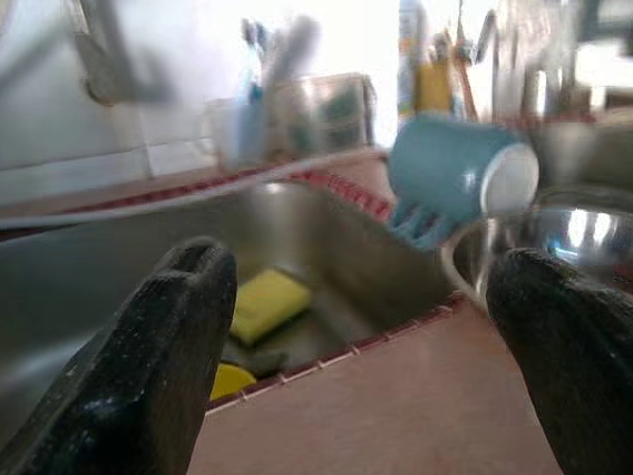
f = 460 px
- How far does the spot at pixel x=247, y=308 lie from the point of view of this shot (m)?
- The camera is 0.509 meters from the spot at pixel x=247, y=308.
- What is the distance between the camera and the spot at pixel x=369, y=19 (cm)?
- About 52.9 centimeters from the camera.
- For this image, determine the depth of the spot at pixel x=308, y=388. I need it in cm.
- I'd say 20.3 centimeters.
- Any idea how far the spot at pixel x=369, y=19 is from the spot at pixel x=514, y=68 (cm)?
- 27.6 centimeters or so.
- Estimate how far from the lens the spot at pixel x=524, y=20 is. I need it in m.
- Depth: 0.630 meters.
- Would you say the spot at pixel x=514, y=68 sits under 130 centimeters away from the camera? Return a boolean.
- True
